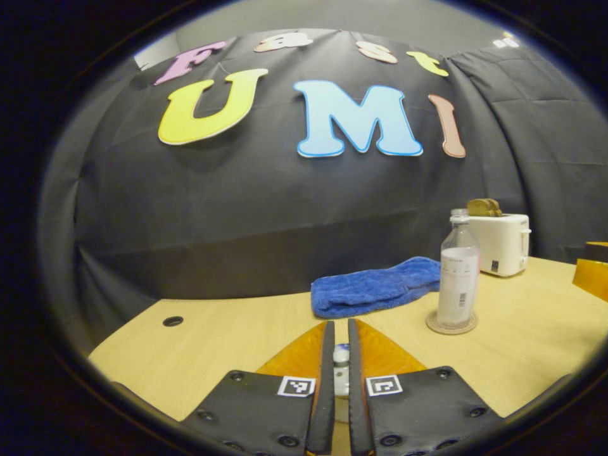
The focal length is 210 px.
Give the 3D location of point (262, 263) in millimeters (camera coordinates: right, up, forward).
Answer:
(-108, -102, 502)

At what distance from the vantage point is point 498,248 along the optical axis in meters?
0.317

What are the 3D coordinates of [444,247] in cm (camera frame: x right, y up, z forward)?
(19.3, -3.0, 22.9)

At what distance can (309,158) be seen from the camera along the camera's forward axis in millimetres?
489

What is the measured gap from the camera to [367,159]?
1.626 ft

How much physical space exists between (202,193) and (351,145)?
0.414m

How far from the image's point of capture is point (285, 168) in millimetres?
487

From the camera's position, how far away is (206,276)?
0.494 m

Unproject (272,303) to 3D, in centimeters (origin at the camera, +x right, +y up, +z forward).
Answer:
(-8.4, -21.2, 47.1)

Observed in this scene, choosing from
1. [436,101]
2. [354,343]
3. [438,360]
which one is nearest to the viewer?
[354,343]

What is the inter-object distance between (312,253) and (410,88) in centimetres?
73.5

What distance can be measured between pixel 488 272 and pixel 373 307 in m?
0.345

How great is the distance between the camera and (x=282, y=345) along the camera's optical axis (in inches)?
11.04

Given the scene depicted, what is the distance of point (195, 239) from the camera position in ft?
1.569

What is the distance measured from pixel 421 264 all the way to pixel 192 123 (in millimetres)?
801

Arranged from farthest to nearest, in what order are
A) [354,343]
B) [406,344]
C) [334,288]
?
1. [334,288]
2. [406,344]
3. [354,343]

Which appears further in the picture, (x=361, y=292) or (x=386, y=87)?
(x=386, y=87)

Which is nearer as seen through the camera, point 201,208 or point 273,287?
point 201,208

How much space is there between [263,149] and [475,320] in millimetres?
614

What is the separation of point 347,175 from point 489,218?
0.400 m

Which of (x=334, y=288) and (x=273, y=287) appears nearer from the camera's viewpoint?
(x=334, y=288)

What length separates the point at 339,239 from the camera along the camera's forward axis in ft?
1.671

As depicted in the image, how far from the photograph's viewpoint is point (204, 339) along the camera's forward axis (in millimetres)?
293
